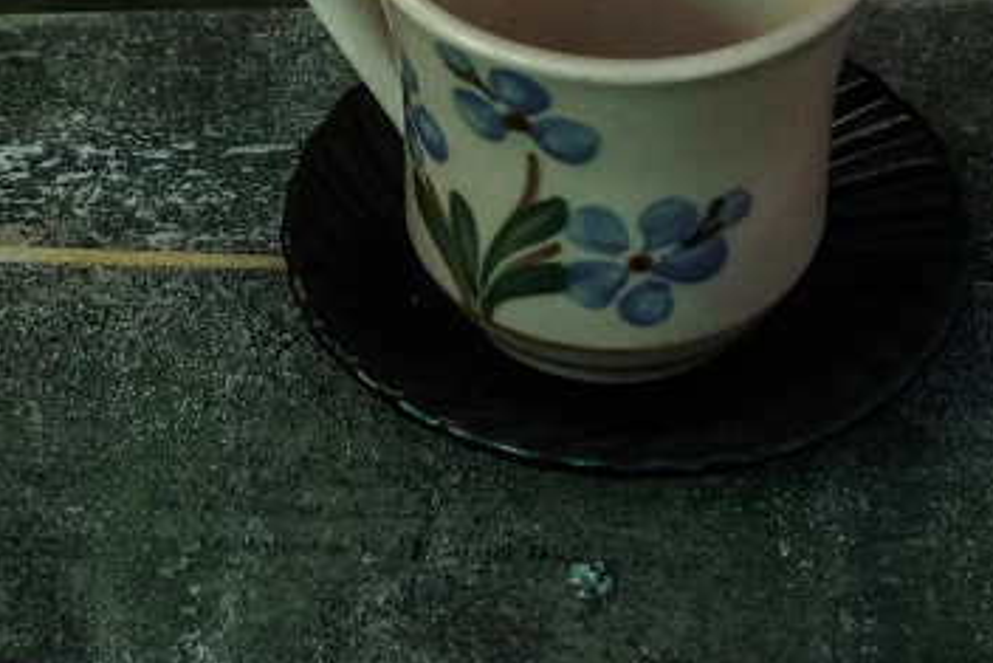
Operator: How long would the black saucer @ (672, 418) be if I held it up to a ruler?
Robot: 10.7 cm.
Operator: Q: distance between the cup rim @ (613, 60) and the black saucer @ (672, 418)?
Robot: 6.0 cm.
